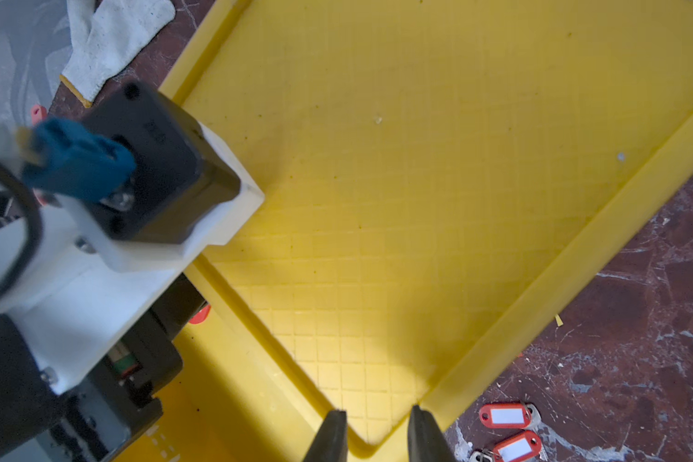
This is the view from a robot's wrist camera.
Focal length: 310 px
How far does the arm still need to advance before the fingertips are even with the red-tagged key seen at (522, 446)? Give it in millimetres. Approx. 133 mm.
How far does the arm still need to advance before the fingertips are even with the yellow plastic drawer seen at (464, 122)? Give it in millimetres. Approx. 60 mm.
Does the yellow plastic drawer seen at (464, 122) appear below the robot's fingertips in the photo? No.
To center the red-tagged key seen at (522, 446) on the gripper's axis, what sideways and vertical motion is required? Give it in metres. In the tool frame, pointing the fingers straight at the red-tagged key seen at (522, 446) calls for a shift of 0.146 m to the right and 0.218 m down.
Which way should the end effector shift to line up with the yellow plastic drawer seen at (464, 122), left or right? Right, that's it.
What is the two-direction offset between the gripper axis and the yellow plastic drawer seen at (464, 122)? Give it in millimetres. The alignment correction needed for the yellow plastic drawer seen at (464, 122) in the gripper's own frame is 32 mm to the right and 75 mm up.
